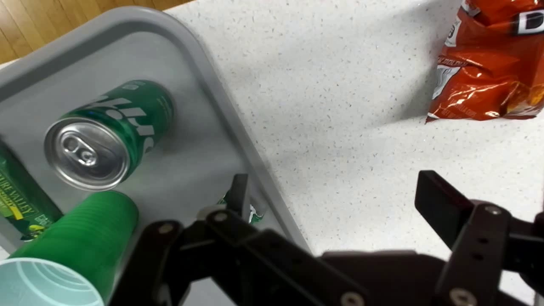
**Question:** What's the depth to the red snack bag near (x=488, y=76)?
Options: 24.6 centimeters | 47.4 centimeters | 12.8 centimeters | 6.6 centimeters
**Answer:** 24.6 centimeters

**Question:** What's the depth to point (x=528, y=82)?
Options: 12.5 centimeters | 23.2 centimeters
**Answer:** 23.2 centimeters

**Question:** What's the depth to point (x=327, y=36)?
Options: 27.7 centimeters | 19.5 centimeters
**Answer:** 27.7 centimeters

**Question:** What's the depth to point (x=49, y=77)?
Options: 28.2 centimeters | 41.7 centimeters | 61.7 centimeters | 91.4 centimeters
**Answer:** 28.2 centimeters

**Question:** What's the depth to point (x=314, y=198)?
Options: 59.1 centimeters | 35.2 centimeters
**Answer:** 35.2 centimeters

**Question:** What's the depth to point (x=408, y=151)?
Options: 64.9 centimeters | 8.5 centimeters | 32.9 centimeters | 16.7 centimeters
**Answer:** 32.9 centimeters

